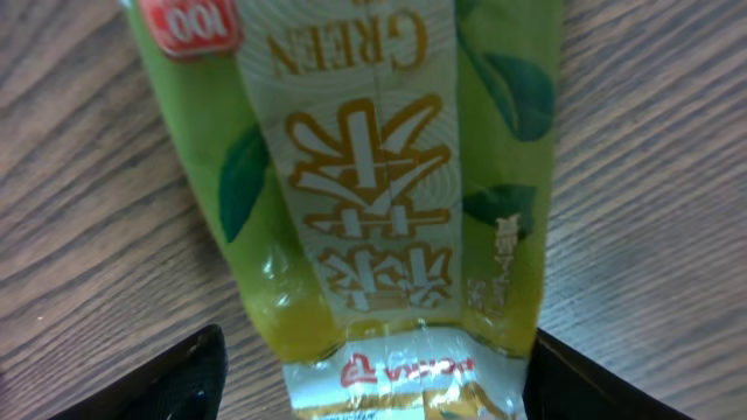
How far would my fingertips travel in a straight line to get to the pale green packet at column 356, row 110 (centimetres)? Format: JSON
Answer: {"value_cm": 6.1}
